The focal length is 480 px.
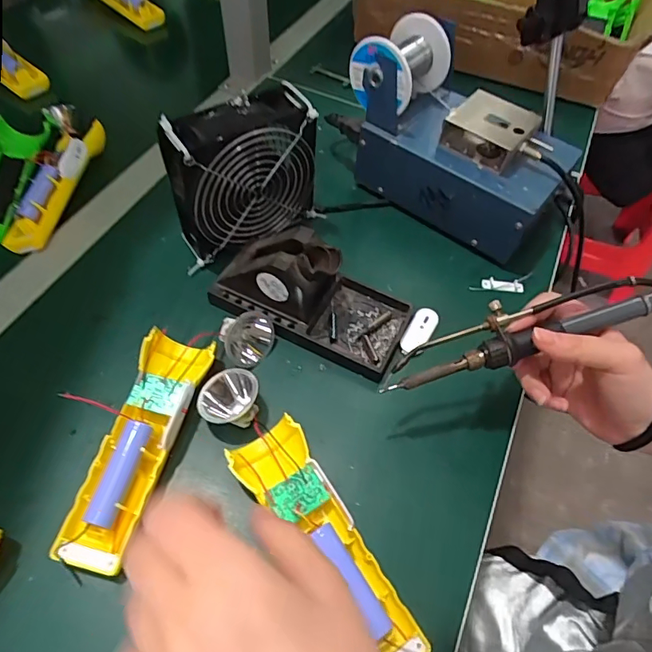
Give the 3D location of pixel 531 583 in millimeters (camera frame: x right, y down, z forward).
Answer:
(197, 246, 459)

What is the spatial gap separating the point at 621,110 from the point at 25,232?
3.754 ft

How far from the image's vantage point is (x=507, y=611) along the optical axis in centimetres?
45.0

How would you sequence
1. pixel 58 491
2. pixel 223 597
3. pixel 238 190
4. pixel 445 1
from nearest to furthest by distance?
pixel 223 597, pixel 58 491, pixel 238 190, pixel 445 1

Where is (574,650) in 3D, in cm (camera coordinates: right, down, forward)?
(20.2, 26.3, 38.9)

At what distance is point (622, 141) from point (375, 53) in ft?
3.249

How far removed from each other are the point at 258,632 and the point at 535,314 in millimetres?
249

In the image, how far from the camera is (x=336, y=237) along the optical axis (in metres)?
0.470

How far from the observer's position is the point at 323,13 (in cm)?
87.5

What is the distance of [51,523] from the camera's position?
309 millimetres

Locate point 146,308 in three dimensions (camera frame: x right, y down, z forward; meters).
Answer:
(-0.155, -0.015, 0.411)

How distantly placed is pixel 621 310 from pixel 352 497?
220 millimetres

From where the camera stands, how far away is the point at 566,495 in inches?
40.95

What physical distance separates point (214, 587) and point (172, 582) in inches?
0.67

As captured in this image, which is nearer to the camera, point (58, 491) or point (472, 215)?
point (58, 491)

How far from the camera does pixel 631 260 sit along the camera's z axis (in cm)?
128.1

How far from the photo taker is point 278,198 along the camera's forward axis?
0.423 meters

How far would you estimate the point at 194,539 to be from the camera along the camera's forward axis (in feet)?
0.564

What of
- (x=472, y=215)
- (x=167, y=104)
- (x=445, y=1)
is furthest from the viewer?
(x=167, y=104)

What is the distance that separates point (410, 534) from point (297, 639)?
20.9 centimetres

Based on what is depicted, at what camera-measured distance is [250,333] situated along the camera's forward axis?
377mm

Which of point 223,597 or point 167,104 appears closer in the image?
point 223,597

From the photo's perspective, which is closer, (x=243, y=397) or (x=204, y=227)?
(x=243, y=397)
